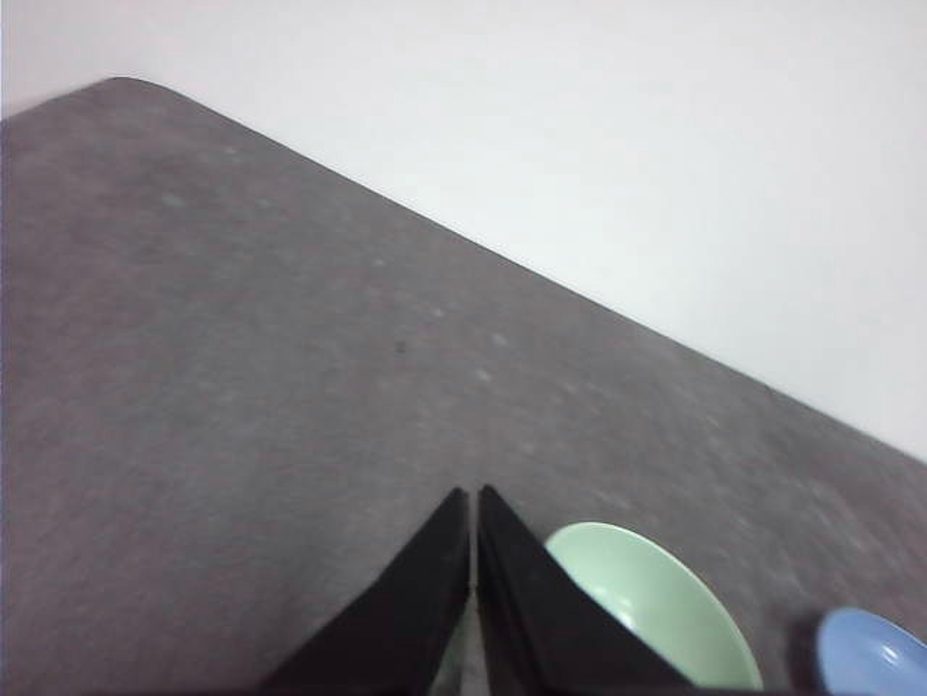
For the TCP to aim directly at the green bowl at (639, 583), the required in-plane correction is 9.7 cm right and 19.8 cm down.
Looking down the gripper's axis, the fingertips are behind the green bowl at (639, 583) by 21.5 cm.
